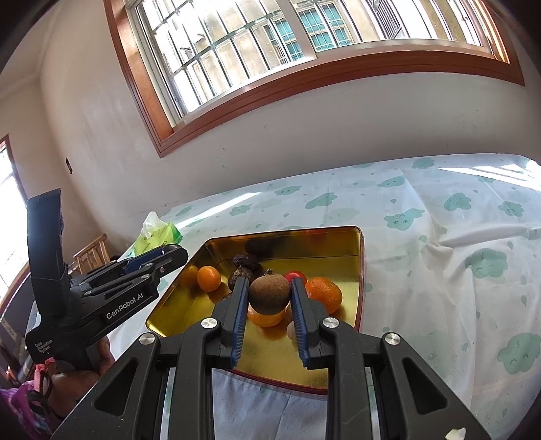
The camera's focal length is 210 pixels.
Q: From the camera, how far is the brown fruit at x=269, y=293?
(A) 17.5 centimeters
(B) 10.8 centimeters
A: (B)
Q: Between the spot at pixel x=352, y=263 and the spot at pixel x=234, y=155, which is further from where the shot was taken?
(A) the spot at pixel x=234, y=155
(B) the spot at pixel x=352, y=263
A: (A)
Q: Along the viewing direction, how far away is the spot at pixel x=253, y=289?
(A) 11.2 centimeters
(B) 16.5 centimeters
A: (A)
Q: depth check: the spot at pixel x=115, y=222 vs the spot at pixel x=362, y=148, which is farther
(A) the spot at pixel x=115, y=222
(B) the spot at pixel x=362, y=148
A: (A)
Q: please estimate depth for the spot at pixel x=350, y=333
(A) 3.9 centimeters
(B) 6.7 centimeters
(C) 2.3 centimeters
(D) 1.3 centimeters
A: (B)
Q: Tell me how far it is between the spot at pixel x=352, y=263 and the spot at pixel x=115, y=222.
(A) 68.1 centimeters
(B) 38.9 centimeters
(C) 208.4 centimeters
(D) 119.1 centimeters
A: (C)
Q: Report the depth value at the spot at pixel x=395, y=283.
(A) 8.9 centimeters
(B) 19.3 centimeters
A: (B)
Q: What's the 3D distance the brown fruit at x=269, y=293 to the spot at pixel x=253, y=289?
A: 1.0 centimeters.
